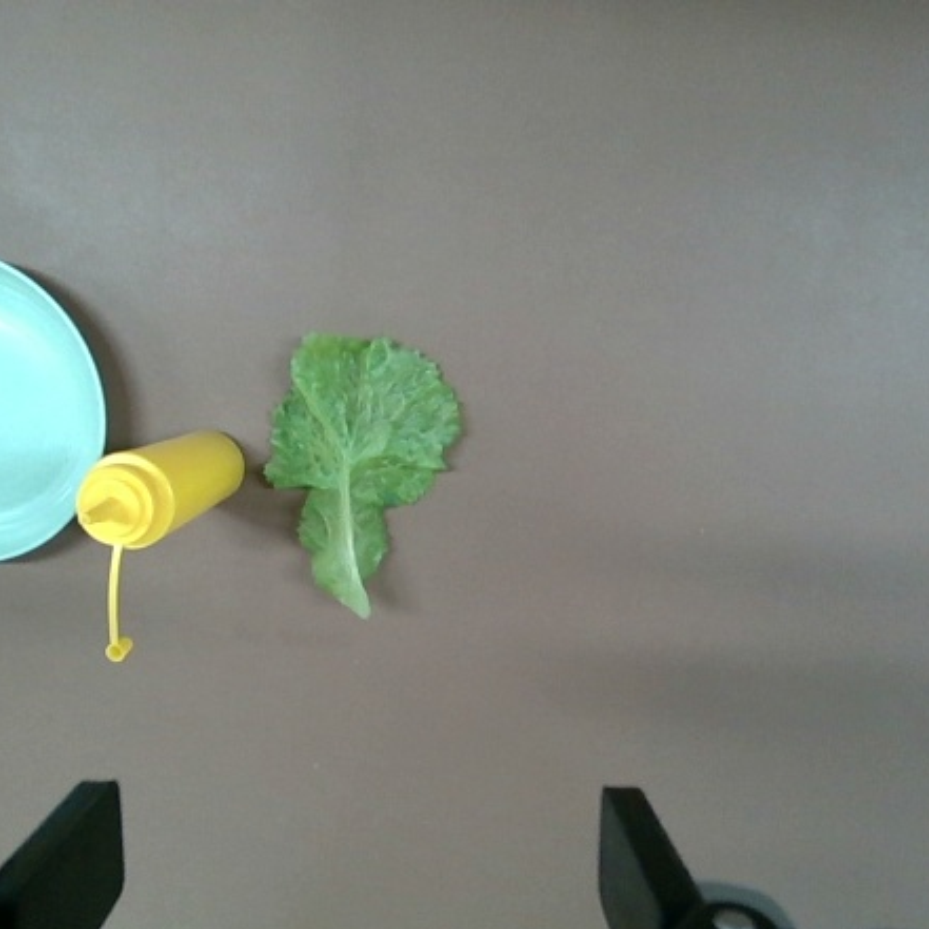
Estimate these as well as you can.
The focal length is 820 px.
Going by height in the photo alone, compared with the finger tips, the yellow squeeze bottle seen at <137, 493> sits higher.
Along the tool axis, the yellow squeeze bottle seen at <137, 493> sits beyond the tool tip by 22.7 centimetres.
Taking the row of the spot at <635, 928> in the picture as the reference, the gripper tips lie above it.
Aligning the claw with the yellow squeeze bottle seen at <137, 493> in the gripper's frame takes 12.1 centimetres to the left and 4.1 centimetres up.
